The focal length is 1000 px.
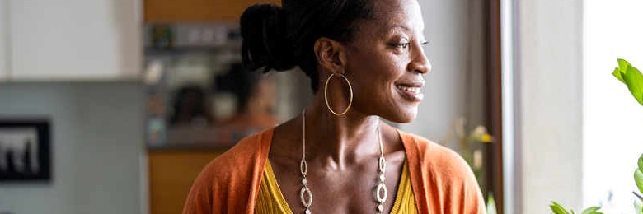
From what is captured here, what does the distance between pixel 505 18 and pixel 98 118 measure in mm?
1579

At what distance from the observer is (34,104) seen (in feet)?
10.6

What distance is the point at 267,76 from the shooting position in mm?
2793

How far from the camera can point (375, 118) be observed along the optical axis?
1.27m

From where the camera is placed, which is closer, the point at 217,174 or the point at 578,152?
the point at 217,174

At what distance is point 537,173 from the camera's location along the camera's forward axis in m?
2.01

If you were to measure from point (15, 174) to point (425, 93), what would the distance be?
158cm

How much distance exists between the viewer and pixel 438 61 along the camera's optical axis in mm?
2278

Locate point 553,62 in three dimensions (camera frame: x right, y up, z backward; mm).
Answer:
(445, 86, -1922)

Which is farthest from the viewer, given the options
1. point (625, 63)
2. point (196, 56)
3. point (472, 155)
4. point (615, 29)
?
point (196, 56)

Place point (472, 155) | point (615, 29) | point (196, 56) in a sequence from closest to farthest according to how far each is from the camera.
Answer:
point (615, 29) < point (472, 155) < point (196, 56)

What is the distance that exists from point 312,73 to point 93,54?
1.75 meters

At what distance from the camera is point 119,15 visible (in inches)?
112

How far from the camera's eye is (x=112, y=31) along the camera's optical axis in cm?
286

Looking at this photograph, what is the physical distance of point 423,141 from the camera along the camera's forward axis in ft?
4.29

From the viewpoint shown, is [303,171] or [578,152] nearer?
[303,171]

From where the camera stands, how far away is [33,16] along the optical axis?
9.31 feet

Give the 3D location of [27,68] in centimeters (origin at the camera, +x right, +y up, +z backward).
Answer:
(-84, 11, -285)

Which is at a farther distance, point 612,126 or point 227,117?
point 227,117

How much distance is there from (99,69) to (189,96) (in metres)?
0.28

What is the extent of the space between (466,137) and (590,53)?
1.47 feet

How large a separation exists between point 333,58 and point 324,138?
118 millimetres

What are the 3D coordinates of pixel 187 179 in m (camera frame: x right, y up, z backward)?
(-0.38, -0.21, -2.84)
